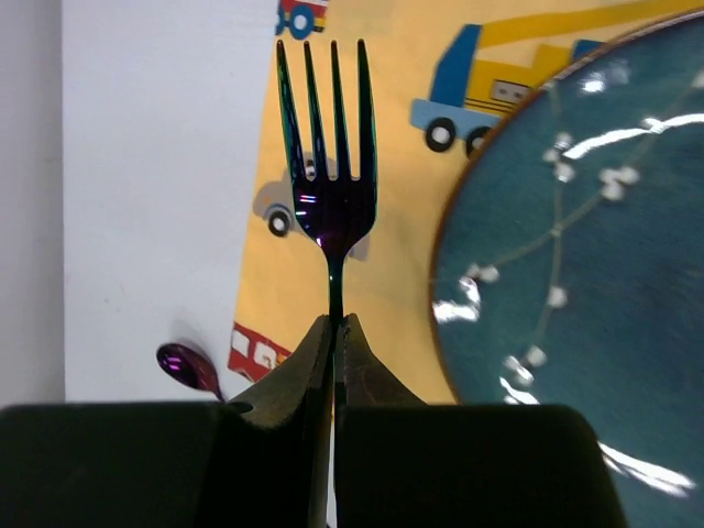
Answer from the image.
Between point (612,470) and point (418,103), which is nearer the lens? Return JSON.
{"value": "point (612,470)"}

what is distance of point (604,392) to the camera
Report lengths in inches. Return JSON.
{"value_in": 7.9}

In the actual world, point (682,424) is how far from point (415,150)? Report lengths in inches. Return JSON.
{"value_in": 7.0}

I want the one farther from the camera, point (288,188) or point (682,424). Return JSON.
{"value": "point (288,188)"}

So how far away from us is point (603,345) in this picture? Report lengths in inches. Return JSON.
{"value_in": 7.9}

